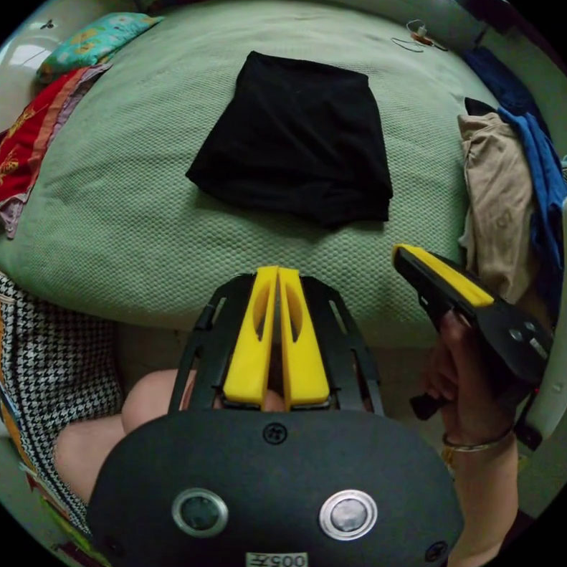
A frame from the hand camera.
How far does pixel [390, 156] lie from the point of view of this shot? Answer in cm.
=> 28.0 cm.
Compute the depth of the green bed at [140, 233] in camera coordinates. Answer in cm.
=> 26.7 cm.
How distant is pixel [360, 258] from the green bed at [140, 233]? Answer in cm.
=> 34.0 cm.
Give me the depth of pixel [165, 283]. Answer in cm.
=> 27.0 cm.
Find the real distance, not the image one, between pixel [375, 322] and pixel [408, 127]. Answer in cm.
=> 38.2 cm.
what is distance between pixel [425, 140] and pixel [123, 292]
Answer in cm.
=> 62.4 cm.
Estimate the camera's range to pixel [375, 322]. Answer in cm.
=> 28.3 cm.
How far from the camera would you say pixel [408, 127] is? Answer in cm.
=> 28.2 cm.
